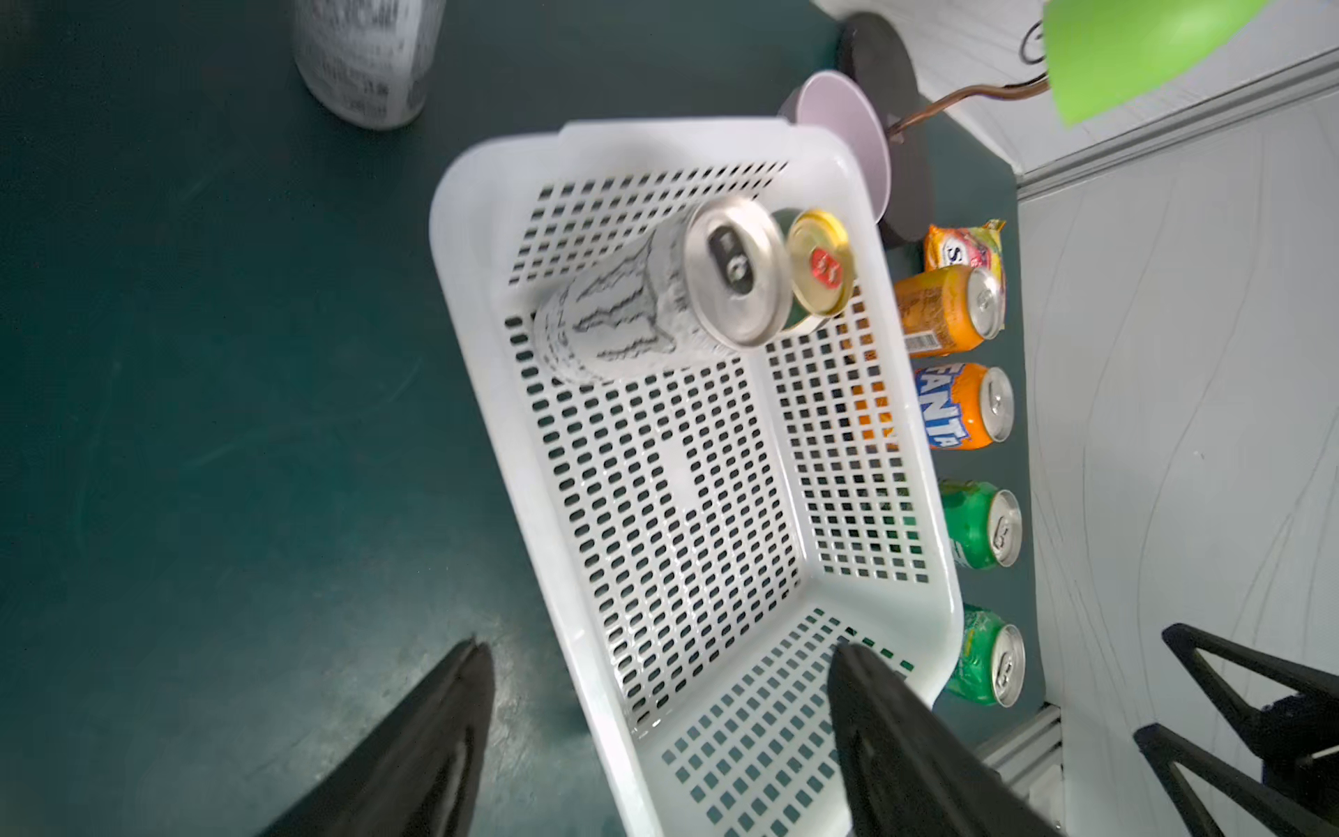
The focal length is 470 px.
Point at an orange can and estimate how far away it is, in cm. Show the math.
Location: (950, 300)
Edge pixels: (943, 267), (961, 350)
Apparent span = √((961 - 943)² + (350 - 267)²) = 85 px
True span ≈ 6.6 cm
Distance from the camera = focal length · true span / apparent span = 470 · 6.6 / 85 = 36.5 cm
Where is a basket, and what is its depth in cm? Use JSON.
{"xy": [727, 495], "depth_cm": 32.6}
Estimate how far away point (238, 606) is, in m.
0.16
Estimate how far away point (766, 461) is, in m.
0.35
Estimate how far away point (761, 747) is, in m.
0.28
